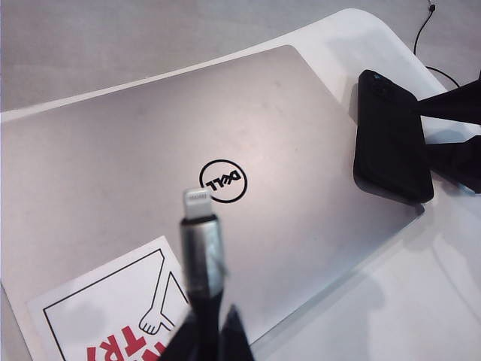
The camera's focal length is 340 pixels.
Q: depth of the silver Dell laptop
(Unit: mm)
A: 248
